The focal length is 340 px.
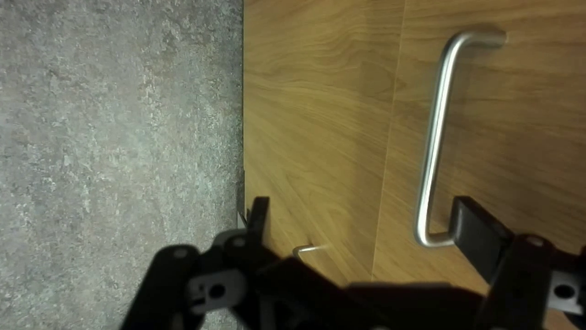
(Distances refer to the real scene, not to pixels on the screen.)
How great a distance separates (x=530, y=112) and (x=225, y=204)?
88.6cm

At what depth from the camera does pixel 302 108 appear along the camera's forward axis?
1.509 feet

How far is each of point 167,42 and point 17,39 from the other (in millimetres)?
292

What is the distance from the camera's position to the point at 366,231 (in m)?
0.314

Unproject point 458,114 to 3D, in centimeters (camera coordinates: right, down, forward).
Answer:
(9.7, -3.0, 19.9)

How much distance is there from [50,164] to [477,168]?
90.5 cm

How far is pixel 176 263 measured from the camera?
10.3 centimetres

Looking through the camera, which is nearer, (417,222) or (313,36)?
(417,222)

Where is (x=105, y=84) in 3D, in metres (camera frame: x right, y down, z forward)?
(-0.438, -0.188, 0.779)

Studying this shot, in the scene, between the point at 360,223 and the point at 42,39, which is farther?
the point at 42,39

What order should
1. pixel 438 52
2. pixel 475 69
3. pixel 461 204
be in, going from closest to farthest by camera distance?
pixel 461 204
pixel 475 69
pixel 438 52

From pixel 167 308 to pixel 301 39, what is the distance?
1.357ft

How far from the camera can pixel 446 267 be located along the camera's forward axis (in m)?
0.217

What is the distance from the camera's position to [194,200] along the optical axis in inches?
36.97

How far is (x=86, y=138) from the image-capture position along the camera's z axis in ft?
2.623

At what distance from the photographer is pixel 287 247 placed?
57.0 centimetres

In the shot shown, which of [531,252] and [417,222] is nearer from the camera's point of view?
[531,252]

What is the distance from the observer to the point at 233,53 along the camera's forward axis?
33.66 inches

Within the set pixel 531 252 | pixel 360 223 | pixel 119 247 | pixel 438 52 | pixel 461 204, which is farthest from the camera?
pixel 119 247

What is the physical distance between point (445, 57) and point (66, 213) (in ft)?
3.088

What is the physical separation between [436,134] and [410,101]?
0.235 feet

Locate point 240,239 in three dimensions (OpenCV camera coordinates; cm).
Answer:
(-1.9, 2.6, 11.6)

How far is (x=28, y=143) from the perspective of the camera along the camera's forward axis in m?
0.761
